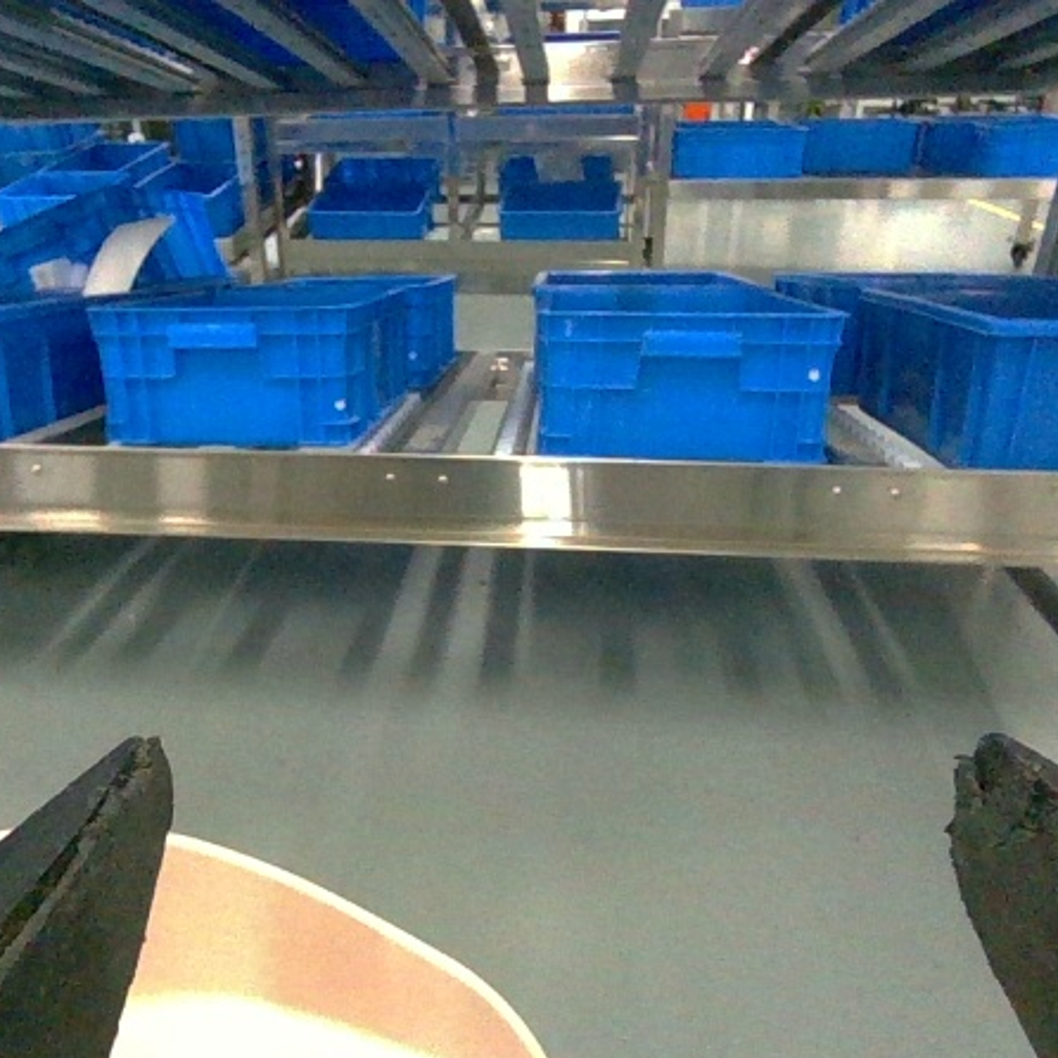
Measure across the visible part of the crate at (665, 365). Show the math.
Real size ≈ 31.2 cm
Endpoints: (539, 362), (829, 370)
Apparent size = √((829 − 539)² + (370 − 362)²) = 290 px
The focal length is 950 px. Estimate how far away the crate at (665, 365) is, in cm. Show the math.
Depth = focal length × real size ÷ apparent size = 950 × 31.2 ÷ 290 = 102.2 cm
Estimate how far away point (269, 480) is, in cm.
112.1
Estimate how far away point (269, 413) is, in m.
1.21
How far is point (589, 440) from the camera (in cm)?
112.1
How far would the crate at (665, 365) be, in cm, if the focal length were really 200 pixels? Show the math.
Depth = focal length × real size ÷ apparent size = 200 × 31.2 ÷ 290 = 21.5 cm
